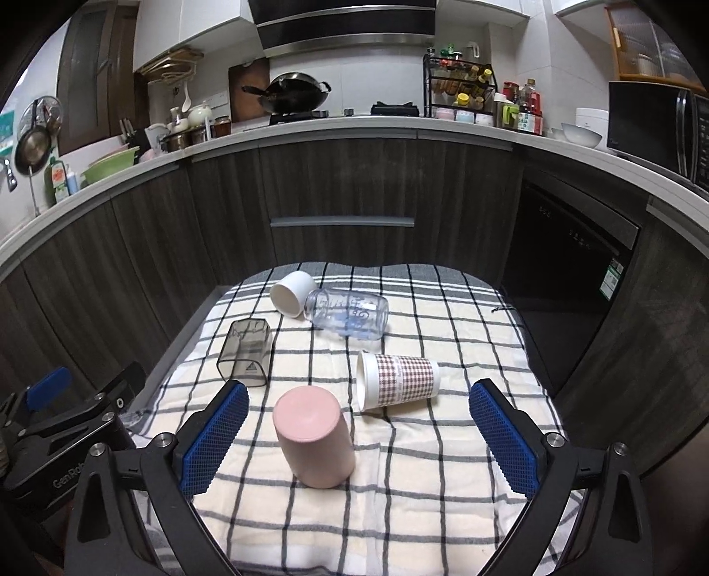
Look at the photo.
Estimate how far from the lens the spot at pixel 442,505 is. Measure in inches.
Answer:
around 8.4 inches
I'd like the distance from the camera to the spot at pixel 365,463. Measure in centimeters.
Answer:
around 26.2 centimeters
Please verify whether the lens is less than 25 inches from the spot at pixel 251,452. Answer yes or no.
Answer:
yes
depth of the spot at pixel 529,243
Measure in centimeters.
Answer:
around 78.7 centimeters
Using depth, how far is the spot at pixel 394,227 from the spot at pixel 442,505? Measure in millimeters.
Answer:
around 948 millimeters
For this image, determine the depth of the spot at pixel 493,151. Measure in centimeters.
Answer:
around 77.2 centimeters
